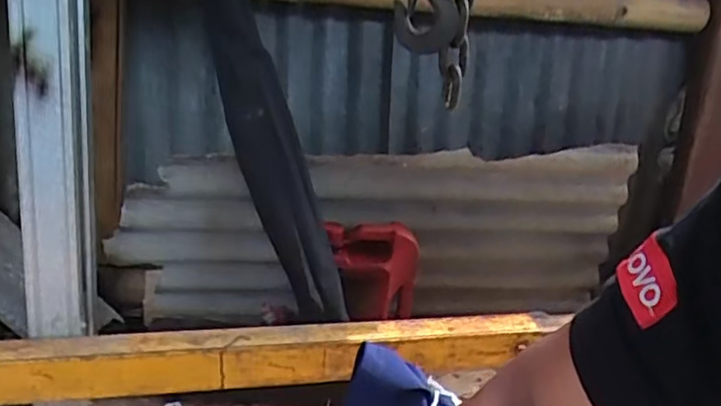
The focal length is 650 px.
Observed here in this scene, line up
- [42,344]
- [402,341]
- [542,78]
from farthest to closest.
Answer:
[542,78], [402,341], [42,344]

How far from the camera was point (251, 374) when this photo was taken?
1.029 m

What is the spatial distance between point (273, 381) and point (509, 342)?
0.413 metres

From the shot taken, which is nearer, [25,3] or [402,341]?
[25,3]

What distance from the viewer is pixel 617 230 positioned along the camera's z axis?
4.591 ft

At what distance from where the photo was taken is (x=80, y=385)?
963 millimetres

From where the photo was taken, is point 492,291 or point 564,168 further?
point 492,291

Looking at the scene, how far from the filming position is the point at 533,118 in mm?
1426

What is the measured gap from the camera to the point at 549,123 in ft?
4.704

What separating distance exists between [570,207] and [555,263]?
152 millimetres

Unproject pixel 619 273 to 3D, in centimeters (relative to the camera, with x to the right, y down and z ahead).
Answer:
(12.4, 3.4, 31.1)

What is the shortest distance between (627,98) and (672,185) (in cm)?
23.0

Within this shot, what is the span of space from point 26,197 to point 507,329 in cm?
79.8

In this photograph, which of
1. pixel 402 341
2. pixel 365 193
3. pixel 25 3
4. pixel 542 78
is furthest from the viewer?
pixel 542 78

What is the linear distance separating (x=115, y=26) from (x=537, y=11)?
0.789 m

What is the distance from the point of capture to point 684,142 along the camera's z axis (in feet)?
4.566

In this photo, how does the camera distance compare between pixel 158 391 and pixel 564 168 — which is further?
pixel 564 168

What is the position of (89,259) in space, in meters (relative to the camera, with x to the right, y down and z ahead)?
(-0.437, 0.090, 1.050)

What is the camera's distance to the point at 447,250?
1.327 meters

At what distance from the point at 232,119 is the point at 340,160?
20.4 centimetres

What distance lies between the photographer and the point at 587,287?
4.789ft

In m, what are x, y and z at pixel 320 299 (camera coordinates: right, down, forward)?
(-0.071, 0.169, 1.138)

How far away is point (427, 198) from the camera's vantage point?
124.5cm
